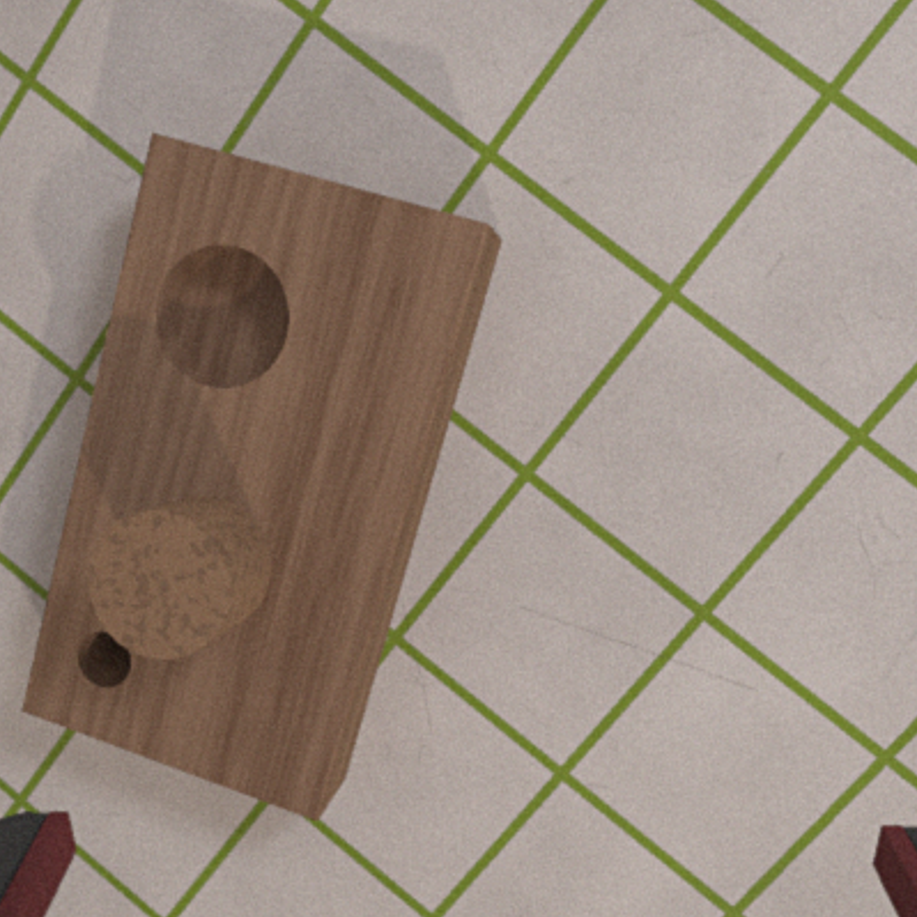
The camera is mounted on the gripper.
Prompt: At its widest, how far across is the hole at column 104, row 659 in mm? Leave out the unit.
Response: 10

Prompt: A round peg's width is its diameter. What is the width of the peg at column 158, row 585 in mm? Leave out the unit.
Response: 22

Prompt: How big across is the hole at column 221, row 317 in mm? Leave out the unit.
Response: 23

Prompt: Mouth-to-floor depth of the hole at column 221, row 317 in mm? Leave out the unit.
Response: 8

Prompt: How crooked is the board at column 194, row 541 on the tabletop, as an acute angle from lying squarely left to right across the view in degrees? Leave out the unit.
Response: 74

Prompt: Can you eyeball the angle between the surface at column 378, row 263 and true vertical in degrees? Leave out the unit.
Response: 90

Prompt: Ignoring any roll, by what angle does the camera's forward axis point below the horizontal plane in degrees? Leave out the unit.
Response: 80

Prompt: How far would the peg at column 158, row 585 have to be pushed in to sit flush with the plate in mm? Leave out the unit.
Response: 18

